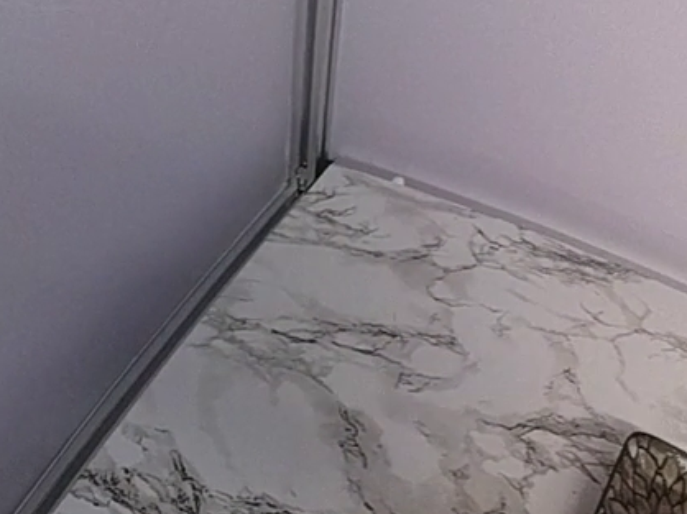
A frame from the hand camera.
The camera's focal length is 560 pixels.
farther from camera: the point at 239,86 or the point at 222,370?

the point at 239,86

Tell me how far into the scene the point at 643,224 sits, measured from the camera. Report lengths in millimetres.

463 millimeters

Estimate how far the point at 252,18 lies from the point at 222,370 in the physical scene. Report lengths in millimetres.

271 millimeters

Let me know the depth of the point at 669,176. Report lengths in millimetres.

428 millimeters

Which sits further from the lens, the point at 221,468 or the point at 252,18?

the point at 252,18

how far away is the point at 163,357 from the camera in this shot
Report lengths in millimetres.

351 millimeters

